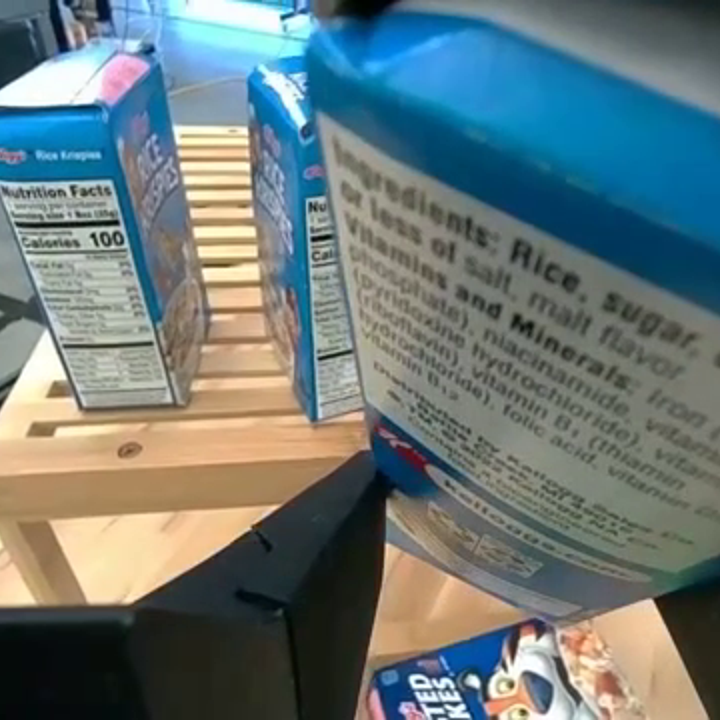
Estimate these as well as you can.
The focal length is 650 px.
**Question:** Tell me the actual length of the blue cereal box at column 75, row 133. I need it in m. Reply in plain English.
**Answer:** The object referred to as the blue cereal box at column 75, row 133 is roughly 0.131 m long.

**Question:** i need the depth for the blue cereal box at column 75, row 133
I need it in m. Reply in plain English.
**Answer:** The distance between the lens and the blue cereal box at column 75, row 133 is 0.197 m.

